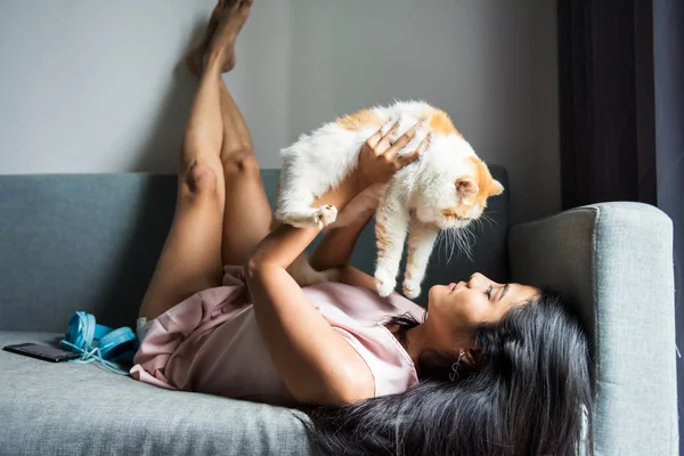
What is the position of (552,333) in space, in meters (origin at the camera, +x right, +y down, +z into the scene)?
(0.35, 0.18, 0.92)

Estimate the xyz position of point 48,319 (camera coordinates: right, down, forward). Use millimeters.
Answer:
(-867, 271, 1603)

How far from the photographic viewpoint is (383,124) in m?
1.08

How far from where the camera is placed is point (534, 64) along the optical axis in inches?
69.5

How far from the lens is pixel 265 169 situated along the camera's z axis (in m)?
1.72

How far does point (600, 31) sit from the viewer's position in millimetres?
1342

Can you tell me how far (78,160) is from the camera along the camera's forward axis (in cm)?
181

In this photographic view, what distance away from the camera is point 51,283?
5.29 feet

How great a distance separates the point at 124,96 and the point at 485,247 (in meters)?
1.28

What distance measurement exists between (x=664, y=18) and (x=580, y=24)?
0.55 metres

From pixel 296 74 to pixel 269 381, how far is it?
1183 millimetres

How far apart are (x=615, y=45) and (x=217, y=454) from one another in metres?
1.23

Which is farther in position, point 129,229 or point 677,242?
point 129,229

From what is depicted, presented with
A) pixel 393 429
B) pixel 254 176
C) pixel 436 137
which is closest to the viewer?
pixel 393 429

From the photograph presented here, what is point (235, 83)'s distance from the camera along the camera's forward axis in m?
1.88

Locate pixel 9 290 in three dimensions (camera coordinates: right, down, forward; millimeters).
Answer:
(-984, 184, 1607)

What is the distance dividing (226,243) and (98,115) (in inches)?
29.1

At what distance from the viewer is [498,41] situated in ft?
5.81

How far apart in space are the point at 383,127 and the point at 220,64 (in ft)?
2.71

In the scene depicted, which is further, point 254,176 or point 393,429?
point 254,176

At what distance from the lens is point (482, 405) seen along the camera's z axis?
0.89 meters

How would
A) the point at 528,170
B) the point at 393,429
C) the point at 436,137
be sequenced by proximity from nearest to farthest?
the point at 393,429 → the point at 436,137 → the point at 528,170

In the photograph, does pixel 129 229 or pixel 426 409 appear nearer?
pixel 426 409
